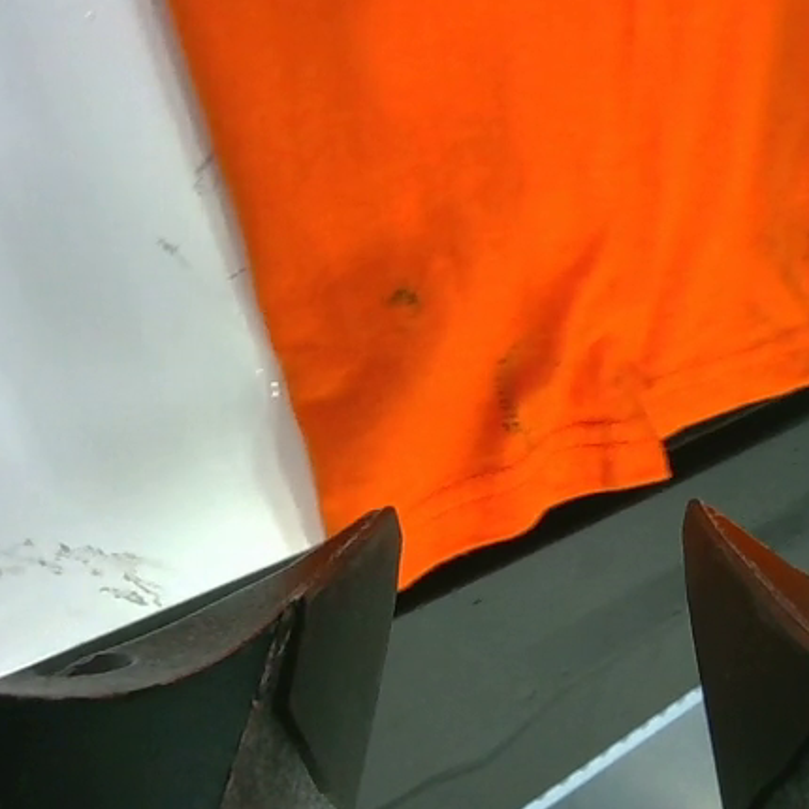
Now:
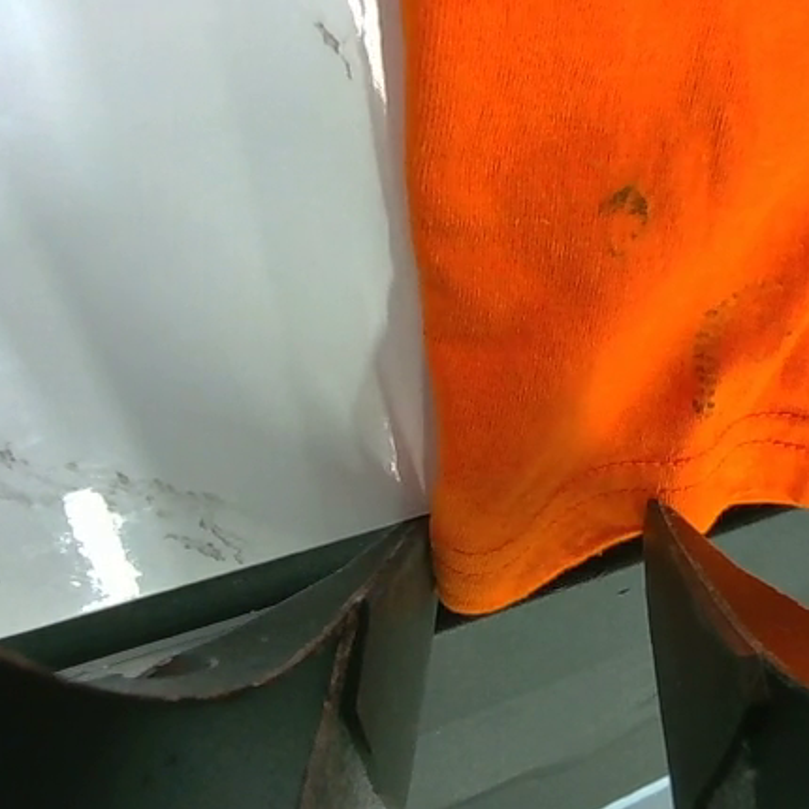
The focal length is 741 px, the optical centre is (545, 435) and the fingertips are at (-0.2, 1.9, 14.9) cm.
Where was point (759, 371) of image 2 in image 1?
[548, 395]
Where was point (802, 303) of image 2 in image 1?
[561, 343]
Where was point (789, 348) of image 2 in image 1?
[568, 376]
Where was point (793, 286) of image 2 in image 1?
[551, 333]
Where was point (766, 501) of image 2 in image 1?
[589, 491]
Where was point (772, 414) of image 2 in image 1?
[574, 426]
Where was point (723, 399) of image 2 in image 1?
[525, 420]
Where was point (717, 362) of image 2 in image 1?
[514, 394]
